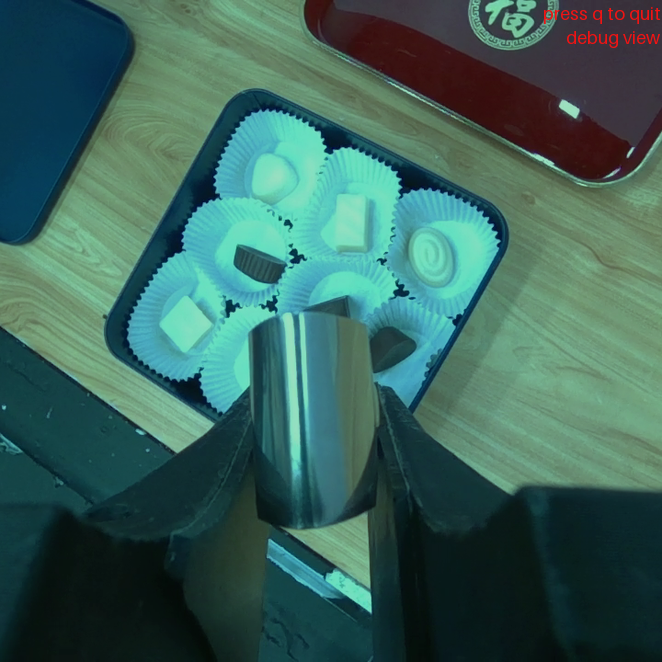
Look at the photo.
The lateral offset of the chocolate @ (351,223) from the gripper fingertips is 23 mm to the right.
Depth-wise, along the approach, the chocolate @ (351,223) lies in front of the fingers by 206 mm.
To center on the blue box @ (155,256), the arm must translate left.
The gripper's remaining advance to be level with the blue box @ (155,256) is 183 mm.
